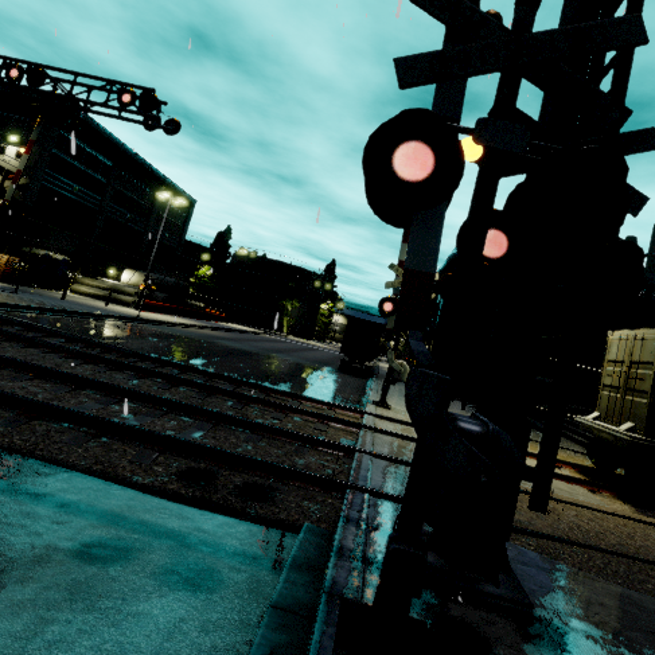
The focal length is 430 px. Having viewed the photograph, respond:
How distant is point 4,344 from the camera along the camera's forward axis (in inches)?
450

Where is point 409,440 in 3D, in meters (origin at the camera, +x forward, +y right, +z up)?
(10.50, 2.04, -2.68)

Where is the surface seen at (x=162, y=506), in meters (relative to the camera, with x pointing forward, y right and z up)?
(5.18, -1.80, -1.96)

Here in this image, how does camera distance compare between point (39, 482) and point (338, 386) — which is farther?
point (338, 386)

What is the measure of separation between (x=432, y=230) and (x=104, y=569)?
12.6 ft

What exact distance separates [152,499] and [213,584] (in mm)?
1656

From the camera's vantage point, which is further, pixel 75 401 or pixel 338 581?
pixel 75 401

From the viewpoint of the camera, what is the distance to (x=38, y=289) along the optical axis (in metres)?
34.6

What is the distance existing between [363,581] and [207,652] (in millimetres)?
1367

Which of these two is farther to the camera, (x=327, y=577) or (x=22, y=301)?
(x=22, y=301)

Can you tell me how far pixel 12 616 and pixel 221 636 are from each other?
4.47 ft

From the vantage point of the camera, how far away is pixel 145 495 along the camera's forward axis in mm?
5353

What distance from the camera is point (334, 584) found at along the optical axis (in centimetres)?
383

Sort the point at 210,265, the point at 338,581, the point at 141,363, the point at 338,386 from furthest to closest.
the point at 210,265 > the point at 338,386 > the point at 141,363 > the point at 338,581

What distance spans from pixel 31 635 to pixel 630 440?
433 inches

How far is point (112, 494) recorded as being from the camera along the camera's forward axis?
5.21m

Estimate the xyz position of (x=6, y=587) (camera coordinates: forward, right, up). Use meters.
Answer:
(3.48, -2.27, -1.83)

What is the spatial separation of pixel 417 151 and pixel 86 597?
4.10 meters

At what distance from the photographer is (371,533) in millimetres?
5016

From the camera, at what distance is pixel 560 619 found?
407 cm

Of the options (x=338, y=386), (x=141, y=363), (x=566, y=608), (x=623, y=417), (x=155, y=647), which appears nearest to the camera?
(x=155, y=647)

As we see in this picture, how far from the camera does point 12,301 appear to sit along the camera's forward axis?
20.1 metres

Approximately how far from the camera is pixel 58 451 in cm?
594
